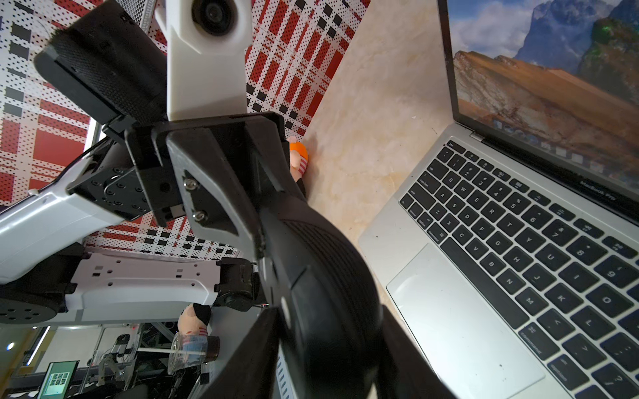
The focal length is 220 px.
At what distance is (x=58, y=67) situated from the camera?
15.2 centimetres

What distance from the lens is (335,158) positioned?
1.618ft

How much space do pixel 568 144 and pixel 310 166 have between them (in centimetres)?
45.4

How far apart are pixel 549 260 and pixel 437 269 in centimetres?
9.8

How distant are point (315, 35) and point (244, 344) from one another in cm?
67.5

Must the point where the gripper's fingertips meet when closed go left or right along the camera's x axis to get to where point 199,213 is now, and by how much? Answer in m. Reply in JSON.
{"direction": "left", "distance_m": 0.077}

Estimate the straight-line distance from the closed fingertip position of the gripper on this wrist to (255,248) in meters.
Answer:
0.042

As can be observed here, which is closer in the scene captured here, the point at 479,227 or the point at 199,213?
the point at 199,213

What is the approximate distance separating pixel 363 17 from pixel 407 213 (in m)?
0.494

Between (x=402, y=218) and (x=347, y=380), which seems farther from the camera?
(x=402, y=218)

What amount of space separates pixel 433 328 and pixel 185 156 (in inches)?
11.28

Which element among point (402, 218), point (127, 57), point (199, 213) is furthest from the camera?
point (402, 218)

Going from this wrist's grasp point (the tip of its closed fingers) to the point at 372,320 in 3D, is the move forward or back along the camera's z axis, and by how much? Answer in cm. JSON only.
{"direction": "back", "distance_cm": 2.9}

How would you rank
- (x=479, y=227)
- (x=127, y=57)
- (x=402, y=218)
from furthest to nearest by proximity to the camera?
(x=402, y=218) > (x=479, y=227) > (x=127, y=57)

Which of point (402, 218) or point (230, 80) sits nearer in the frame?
point (230, 80)

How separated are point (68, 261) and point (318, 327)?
1.469ft

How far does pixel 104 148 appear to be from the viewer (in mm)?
242

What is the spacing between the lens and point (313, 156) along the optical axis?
57.0 cm

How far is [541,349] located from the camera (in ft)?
0.605

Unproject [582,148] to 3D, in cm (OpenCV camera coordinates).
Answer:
(20.2, -3.5, 17.3)

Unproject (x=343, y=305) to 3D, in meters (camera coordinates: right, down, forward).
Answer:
(0.006, 0.029, 0.063)

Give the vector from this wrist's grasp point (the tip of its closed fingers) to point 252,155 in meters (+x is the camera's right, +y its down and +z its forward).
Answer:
(-0.046, -0.075, 0.049)

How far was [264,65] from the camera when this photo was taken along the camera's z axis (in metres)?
0.573

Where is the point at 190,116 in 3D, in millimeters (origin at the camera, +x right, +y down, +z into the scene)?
(-84, -48, 144)

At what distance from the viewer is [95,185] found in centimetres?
21.0

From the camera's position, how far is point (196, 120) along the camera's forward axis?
0.140m

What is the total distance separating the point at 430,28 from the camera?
378mm
